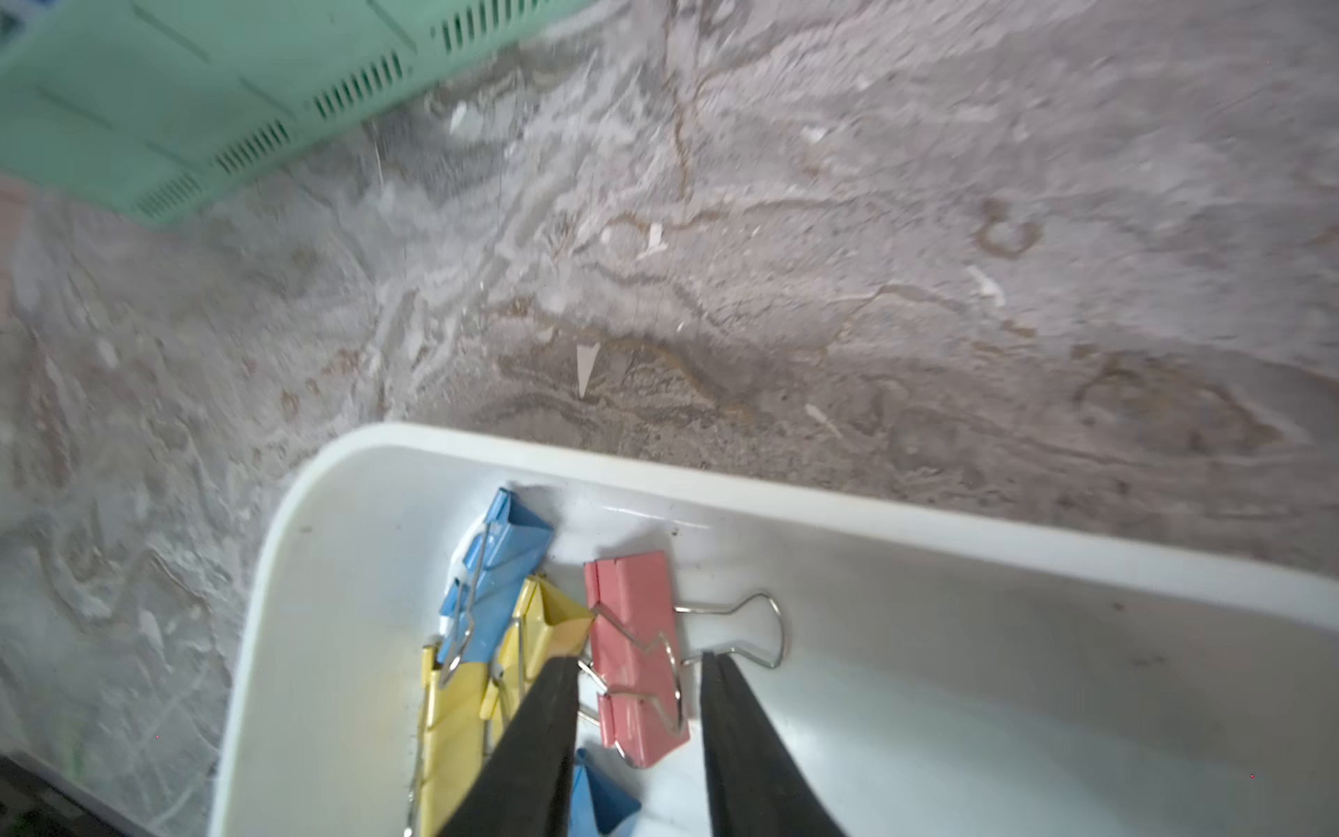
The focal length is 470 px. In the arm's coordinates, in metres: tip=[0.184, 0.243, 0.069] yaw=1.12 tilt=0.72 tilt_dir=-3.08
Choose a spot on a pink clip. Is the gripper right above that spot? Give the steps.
Pink clip: at (629, 601)
Where the gripper would land: (717, 613)
Offset right in the picture ≈ -0.024 m
Offset up in the picture ≈ 0.004 m
Picture right, in the arm's axes = (cos(yaw), sin(yaw)) = (cos(1.12), sin(1.12)) = (0.436, 0.900)
Picture up, in the arm's axes = (-sin(yaw), cos(yaw)) = (-0.900, 0.436)
Move = offset right · picture right + offset up · picture up = -0.024 · (0.436, 0.900) + 0.004 · (-0.900, 0.436) = (-0.014, -0.020) m
Goal = tip + move = (0.184, 0.243) + (-0.014, -0.020) = (0.170, 0.223) m
Distance to move = √((-0.014)² + (-0.020)²) = 0.024 m
Lined up (within 0.02 m)? 0.024 ≥ 0.02, so no
